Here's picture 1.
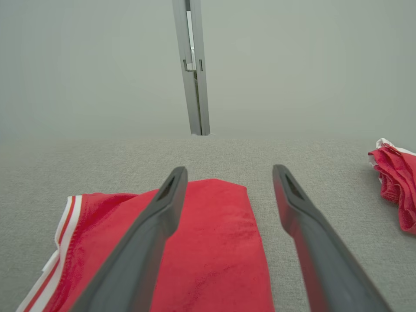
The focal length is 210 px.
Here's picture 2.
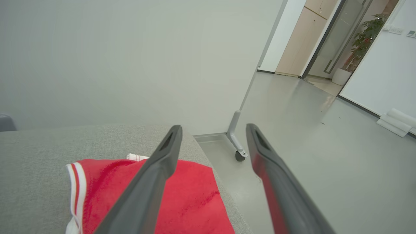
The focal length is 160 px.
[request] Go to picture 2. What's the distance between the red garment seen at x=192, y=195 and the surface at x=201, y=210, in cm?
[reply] Roughly 2.4 cm
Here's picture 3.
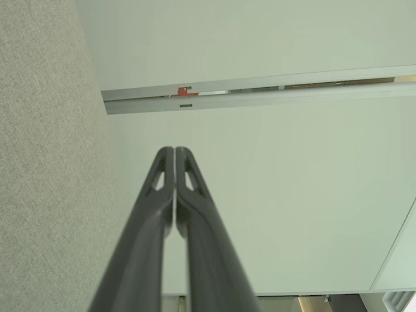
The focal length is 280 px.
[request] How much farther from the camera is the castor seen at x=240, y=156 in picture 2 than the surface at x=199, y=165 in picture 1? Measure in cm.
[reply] 52.1 cm
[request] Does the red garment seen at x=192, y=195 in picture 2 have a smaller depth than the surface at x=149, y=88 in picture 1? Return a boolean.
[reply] True
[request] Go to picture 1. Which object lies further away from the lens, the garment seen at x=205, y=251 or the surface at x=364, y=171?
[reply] The surface at x=364, y=171
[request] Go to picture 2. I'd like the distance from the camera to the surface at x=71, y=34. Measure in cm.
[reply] Roughly 45.6 cm
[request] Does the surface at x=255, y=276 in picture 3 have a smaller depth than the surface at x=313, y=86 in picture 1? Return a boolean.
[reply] False
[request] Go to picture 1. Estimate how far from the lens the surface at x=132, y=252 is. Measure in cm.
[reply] Roughly 6.6 cm
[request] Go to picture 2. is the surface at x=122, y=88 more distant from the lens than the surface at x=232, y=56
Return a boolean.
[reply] False
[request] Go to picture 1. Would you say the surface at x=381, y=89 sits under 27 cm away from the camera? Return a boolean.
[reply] False
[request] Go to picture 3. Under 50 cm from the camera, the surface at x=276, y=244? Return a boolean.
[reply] False
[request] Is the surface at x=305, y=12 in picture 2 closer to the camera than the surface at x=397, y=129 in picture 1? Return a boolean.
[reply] False
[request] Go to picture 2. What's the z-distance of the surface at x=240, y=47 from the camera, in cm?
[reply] Roughly 71.1 cm
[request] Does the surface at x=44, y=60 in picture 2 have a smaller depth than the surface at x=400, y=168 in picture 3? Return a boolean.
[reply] True
